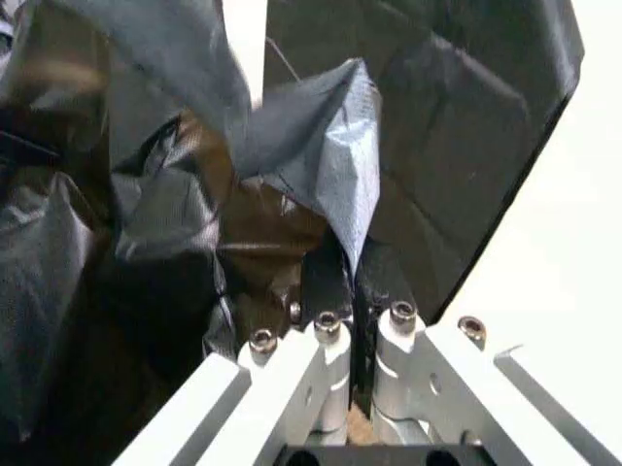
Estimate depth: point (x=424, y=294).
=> About 35.5 cm.
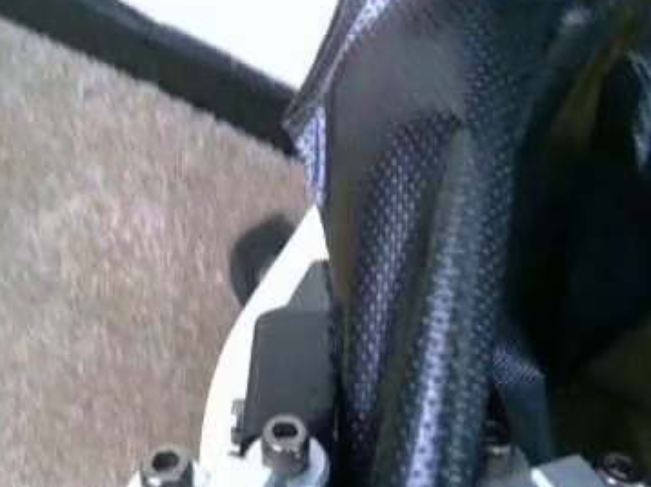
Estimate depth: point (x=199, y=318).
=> About 40.1 cm.
